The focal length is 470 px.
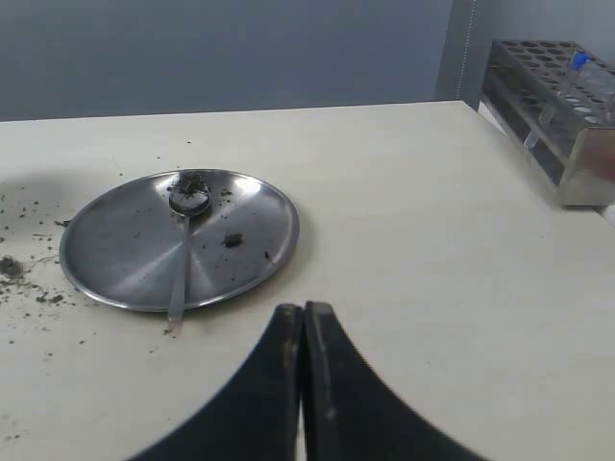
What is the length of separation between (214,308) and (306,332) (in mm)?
284

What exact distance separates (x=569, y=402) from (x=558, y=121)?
0.293 metres

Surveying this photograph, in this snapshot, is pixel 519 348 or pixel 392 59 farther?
pixel 392 59

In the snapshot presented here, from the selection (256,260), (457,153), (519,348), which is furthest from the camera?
(457,153)

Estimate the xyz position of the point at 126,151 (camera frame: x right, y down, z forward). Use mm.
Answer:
(-219, -74, 581)

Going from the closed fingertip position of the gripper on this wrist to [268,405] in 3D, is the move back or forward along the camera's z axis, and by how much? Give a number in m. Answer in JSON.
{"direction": "back", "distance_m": 0.048}

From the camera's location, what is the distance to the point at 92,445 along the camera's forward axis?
281mm

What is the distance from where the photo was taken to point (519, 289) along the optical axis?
39.1 centimetres

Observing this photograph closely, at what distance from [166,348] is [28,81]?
0.695 meters

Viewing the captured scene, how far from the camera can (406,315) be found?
1.201 feet

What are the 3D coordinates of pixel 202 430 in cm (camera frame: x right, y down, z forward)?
(-1.4, 3.0, 6.5)

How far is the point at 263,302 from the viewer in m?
0.375

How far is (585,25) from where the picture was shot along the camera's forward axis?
652 mm

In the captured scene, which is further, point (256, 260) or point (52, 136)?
point (52, 136)

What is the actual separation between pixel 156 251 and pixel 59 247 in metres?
0.090

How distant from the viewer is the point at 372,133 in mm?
632

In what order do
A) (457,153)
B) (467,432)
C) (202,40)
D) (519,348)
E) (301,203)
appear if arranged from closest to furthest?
(467,432), (519,348), (301,203), (457,153), (202,40)

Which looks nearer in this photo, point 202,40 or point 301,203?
point 301,203

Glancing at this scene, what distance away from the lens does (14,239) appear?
0.436 meters

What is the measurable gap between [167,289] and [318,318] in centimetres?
29.6

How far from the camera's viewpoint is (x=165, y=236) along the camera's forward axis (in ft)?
1.421

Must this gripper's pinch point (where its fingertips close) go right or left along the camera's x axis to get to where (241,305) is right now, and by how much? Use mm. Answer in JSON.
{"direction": "left", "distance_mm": 50}

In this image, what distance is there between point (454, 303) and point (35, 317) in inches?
12.66

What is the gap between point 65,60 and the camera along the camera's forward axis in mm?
817

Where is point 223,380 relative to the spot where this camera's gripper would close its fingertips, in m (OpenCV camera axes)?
(-0.054, 0.081, 0.197)

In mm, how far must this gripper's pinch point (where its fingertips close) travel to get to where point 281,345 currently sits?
28

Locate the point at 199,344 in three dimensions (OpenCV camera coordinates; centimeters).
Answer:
(-7.7, 9.5, 34.1)
